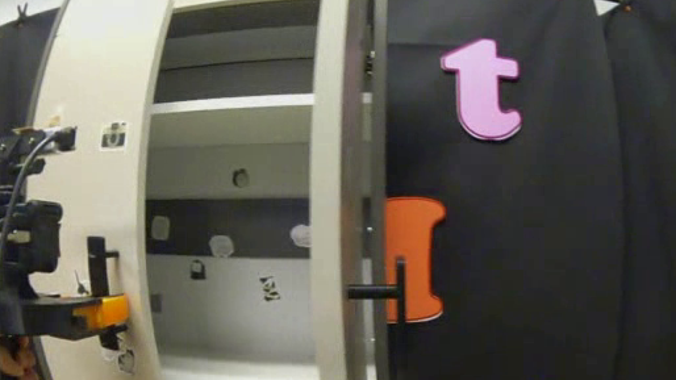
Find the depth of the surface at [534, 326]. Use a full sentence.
From where the picture was taken, the surface at [534, 326] is about 27.0 inches away.
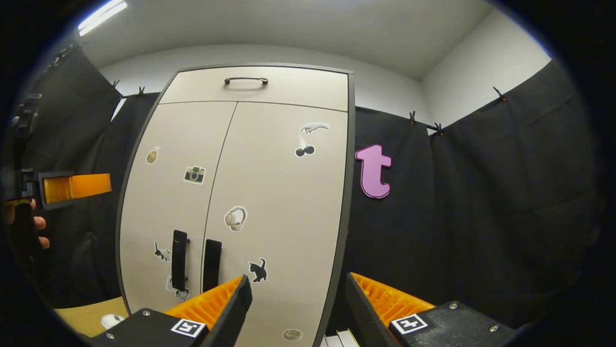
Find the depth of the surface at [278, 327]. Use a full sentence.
From where the picture was taken, the surface at [278, 327] is about 11.5 inches away.
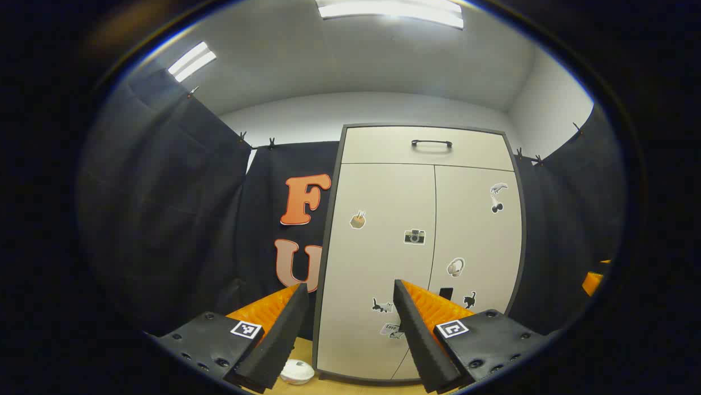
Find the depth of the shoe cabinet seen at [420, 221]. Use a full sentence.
From where the picture was taken, the shoe cabinet seen at [420, 221] is about 15.4 inches away.
